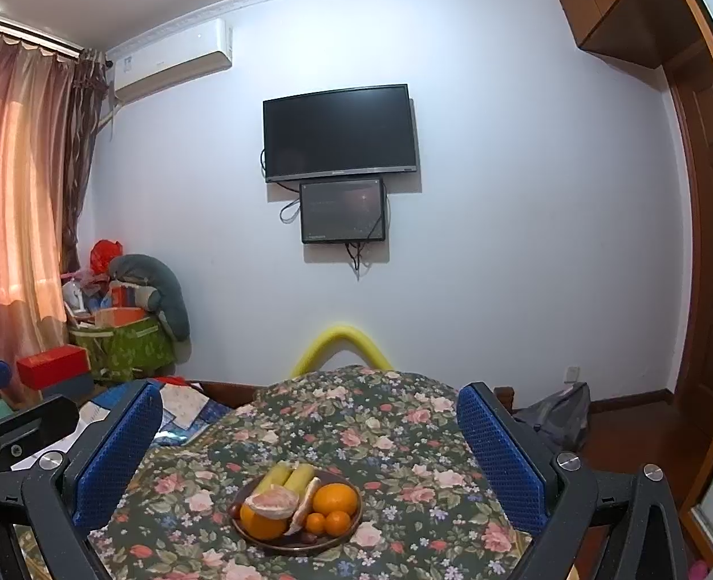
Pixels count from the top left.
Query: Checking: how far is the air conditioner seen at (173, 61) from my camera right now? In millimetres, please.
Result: Around 1499 millimetres
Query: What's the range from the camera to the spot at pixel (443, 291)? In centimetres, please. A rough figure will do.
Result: Around 165 centimetres
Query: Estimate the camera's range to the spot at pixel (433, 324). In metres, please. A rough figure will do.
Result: Around 1.68 metres
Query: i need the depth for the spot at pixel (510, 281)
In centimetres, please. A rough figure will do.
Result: Around 160 centimetres
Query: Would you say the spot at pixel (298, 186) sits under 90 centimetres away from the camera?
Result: No
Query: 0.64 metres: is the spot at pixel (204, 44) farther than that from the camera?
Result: Yes
